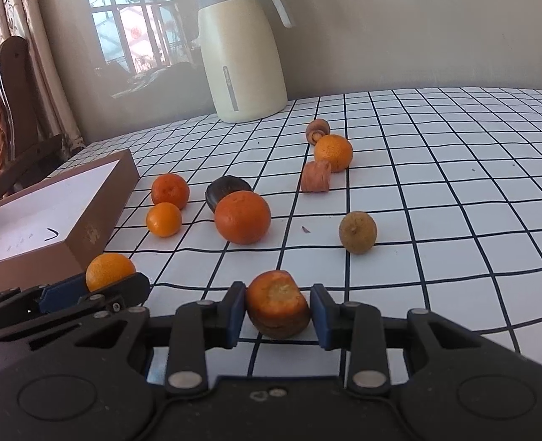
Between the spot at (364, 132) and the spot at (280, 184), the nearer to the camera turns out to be the spot at (280, 184).
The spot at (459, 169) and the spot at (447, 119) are 0.172 meters apart.
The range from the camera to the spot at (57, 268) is 0.233 meters.
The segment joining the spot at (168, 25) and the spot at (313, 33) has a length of 0.318 meters.
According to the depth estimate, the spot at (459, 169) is 0.277 meters from the camera.
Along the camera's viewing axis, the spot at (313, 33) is 0.529 meters out.
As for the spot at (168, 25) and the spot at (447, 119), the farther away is the spot at (168, 25).
